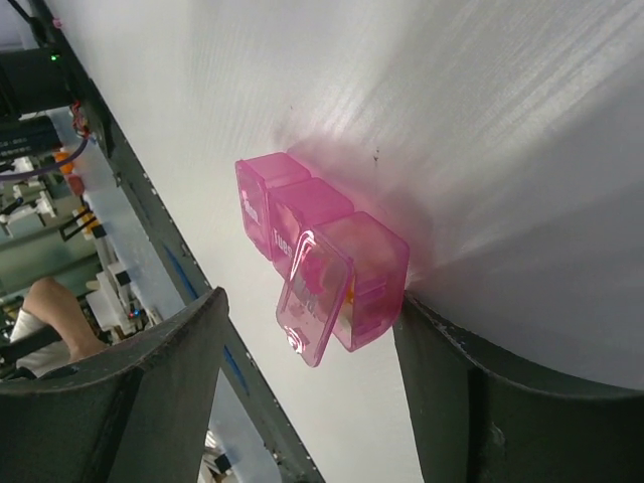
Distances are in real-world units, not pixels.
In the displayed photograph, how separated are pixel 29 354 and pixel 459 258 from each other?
1.192m

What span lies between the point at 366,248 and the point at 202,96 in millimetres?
151

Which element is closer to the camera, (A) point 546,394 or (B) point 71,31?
(A) point 546,394

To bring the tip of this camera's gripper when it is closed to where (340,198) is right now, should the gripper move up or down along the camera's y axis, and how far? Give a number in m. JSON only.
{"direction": "up", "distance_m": 0.037}

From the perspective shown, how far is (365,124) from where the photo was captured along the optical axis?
0.128 meters

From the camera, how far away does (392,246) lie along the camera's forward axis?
0.391 feet

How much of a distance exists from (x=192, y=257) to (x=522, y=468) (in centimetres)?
34.8

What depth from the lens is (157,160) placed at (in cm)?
33.9

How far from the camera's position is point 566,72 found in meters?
0.078

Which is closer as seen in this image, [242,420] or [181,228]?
[181,228]

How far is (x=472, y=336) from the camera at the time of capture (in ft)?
0.321

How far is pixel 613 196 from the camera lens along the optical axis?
8.1cm

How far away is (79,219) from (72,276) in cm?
82.6

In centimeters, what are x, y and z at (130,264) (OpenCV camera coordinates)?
(-35.7, 3.6, 73.0)

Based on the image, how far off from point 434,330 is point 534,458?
0.045 m

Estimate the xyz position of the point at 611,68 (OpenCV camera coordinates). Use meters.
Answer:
(0.054, -0.033, 0.073)

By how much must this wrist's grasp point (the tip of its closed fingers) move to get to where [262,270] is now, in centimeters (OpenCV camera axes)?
(-3.4, -0.4, 10.0)

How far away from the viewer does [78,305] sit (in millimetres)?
1004

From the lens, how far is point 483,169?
10.1 centimetres

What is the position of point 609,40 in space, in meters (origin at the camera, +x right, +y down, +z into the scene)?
(0.052, -0.037, 0.071)

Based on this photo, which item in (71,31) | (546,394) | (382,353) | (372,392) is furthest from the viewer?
(71,31)

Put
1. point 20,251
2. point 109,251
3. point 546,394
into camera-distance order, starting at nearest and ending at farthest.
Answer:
point 546,394 < point 109,251 < point 20,251

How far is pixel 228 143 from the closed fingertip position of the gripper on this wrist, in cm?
10.9

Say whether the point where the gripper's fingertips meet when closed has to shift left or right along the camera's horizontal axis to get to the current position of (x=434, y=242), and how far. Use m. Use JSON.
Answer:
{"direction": "right", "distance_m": 0.039}

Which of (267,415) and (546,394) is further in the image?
(267,415)

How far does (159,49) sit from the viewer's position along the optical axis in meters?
0.236

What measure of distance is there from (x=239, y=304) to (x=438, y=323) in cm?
23.3
